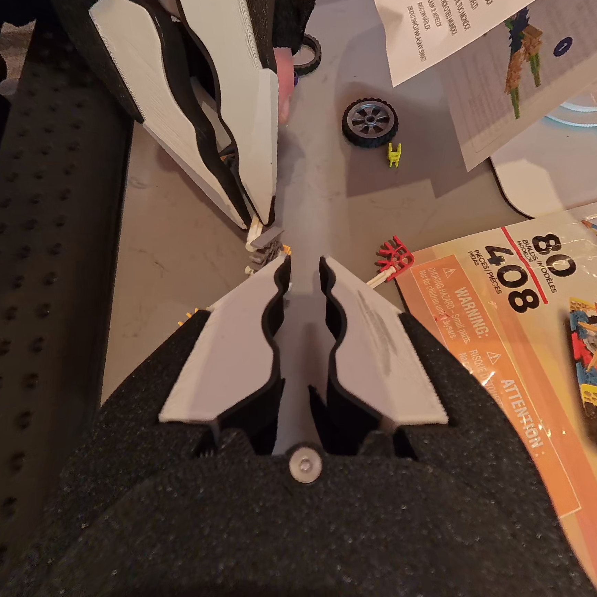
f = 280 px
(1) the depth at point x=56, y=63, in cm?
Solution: 24.2 cm
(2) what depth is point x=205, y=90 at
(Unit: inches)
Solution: 5.9 in
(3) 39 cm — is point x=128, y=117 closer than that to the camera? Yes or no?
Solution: yes
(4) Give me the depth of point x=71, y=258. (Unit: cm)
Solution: 19.5 cm
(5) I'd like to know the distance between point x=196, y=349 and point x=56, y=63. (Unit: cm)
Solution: 32.7 cm
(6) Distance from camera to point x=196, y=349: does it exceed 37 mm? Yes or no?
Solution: yes
